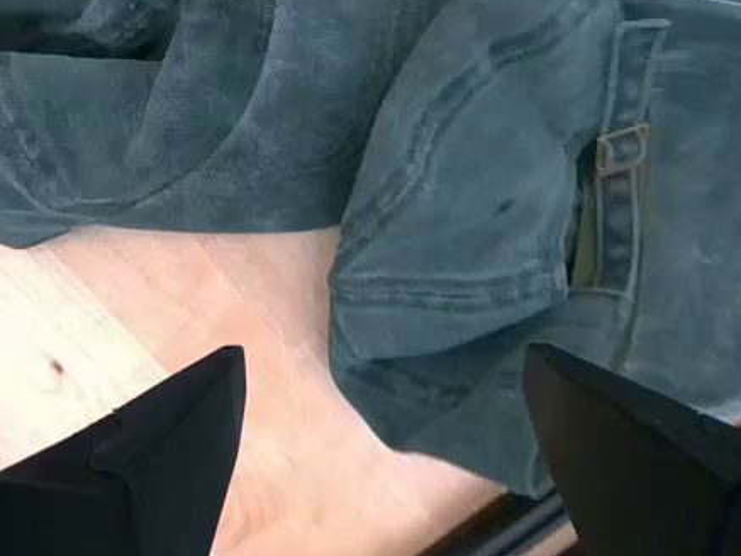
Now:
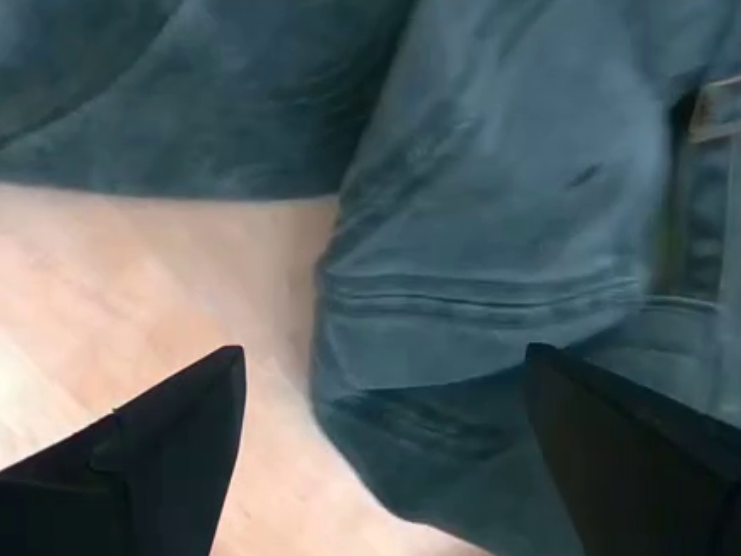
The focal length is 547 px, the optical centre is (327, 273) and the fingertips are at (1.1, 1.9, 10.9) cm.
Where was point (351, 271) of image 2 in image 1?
[351, 276]
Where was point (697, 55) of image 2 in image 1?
[587, 118]
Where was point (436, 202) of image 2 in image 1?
[402, 228]
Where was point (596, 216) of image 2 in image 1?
[517, 233]
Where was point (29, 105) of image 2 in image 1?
[152, 184]
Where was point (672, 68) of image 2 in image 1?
[572, 128]
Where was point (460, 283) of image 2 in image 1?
[425, 283]
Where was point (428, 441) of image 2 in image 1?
[417, 400]
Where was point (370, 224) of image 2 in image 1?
[360, 245]
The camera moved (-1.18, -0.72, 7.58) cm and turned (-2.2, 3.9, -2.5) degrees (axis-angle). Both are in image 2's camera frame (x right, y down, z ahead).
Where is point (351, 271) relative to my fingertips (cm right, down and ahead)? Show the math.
Match in image 1: (351, 276)
Lens distortion: small
Without the rotation = (351, 276) rotated by (2.2, -3.9, 2.5) degrees = (314, 255)
Shift in x = 314 - 351 = -37 px
Pixels from centre = 314 - 327 = -13 px
Depth = (focal length × move right - pixels from centre × move ahead) / shift = (547 × (-1.18) - (-13) × 7.58) / (-37) = (-645.46 - (-98.54)) / (-37) = -546.92 / (-37) = 14.8 cm
Right of the camera = (x - centre x) × depth / focal length = (351 - 327) × 14.8 / 547 = 0.6 cm
Down from the camera = (y - centre y) × depth / focal length = (271 - 273) × 14.8 / 547 = -0.1 cm
Offset = (right, down, depth) - fingertips = (0.6, -0.1, 14.8) - (1.1, 1.9, 10.9) = (-0.5, -2.0, 3.9) cm
Is that point where the fingertips would close? no
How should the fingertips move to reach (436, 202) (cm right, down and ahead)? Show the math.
Match in image 1: (402, 228)
Lens distortion: small
Without the rotation = (402, 228) rotated by (2.2, -3.9, 2.5) degrees = (367, 210)
Shift in x = 367 - 436 = -69 px
Pixels from centre = 367 - 327 = 40 px
Depth = (focal length × move right - pixels from centre × move ahead) / shift = (547 × (-1.18) - 40 × 7.58) / (-69) = (-645.46 - 303.2) / (-69) = -948.66 / (-69) = 13.7 cm
Right of the camera = (x - centre x) × depth / focal length = (436 - 327) × 13.7 / 547 = 2.7 cm
Down from the camera = (y - centre y) × depth / focal length = (202 - 273) × 13.7 / 547 = -1.8 cm
Offset = (right, down, depth) - fingertips = (2.7, -1.8, 13.7) - (1.1, 1.9, 10.9) = (1.6, -3.7, 2.8) cm
Is that point where the fingertips would close? no
